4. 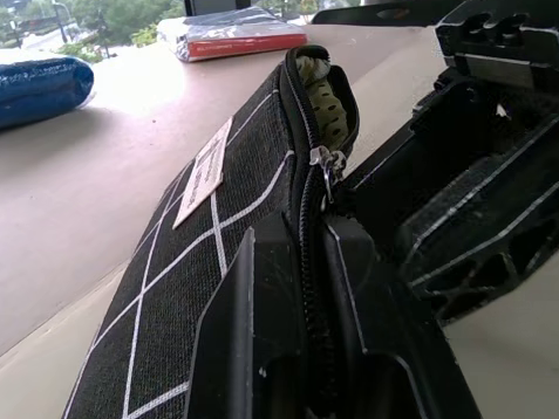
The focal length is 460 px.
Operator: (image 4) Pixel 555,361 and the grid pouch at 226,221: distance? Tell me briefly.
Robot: From pixel 555,361 to the grid pouch at 226,221 it is 4.9 in.
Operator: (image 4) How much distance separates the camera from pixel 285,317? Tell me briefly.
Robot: Pixel 285,317 has a depth from the camera of 2.5 in.
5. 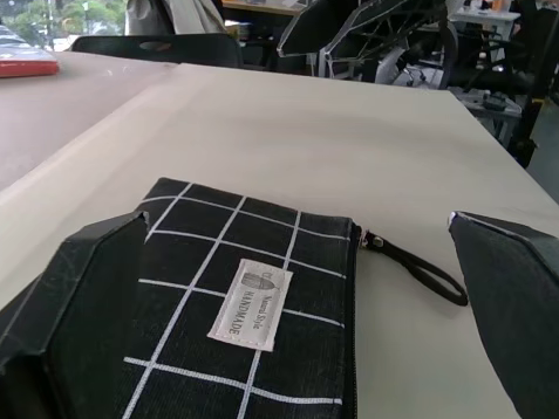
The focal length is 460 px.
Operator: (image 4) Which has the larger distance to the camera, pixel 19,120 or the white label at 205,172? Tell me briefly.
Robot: Depth comparison of pixel 19,120 and the white label at 205,172: the farther is pixel 19,120.
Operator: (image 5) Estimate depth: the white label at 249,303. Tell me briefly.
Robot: Along the camera's viewing axis, the white label at 249,303 is 8.2 in out.
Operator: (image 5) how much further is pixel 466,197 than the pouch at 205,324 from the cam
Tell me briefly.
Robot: With the pouch at 205,324 set to zero depth, pixel 466,197 sits at 7.1 in.
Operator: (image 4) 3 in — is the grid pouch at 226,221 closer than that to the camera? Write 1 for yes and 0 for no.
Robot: 0
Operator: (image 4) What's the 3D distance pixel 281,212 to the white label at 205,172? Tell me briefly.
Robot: Measured in 3D, the distance from pixel 281,212 to the white label at 205,172 is 2.7 in.
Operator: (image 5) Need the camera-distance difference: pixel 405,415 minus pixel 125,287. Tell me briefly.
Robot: The additional distance from the camera to pixel 405,415, beyond pixel 125,287, is 3.9 in.
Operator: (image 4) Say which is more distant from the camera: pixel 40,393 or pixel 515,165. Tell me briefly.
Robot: Of pixel 40,393 and pixel 515,165, the more remote from the camera is pixel 40,393.
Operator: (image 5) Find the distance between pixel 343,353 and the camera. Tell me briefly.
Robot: Looking through the camera, pixel 343,353 is about 7.6 in away.
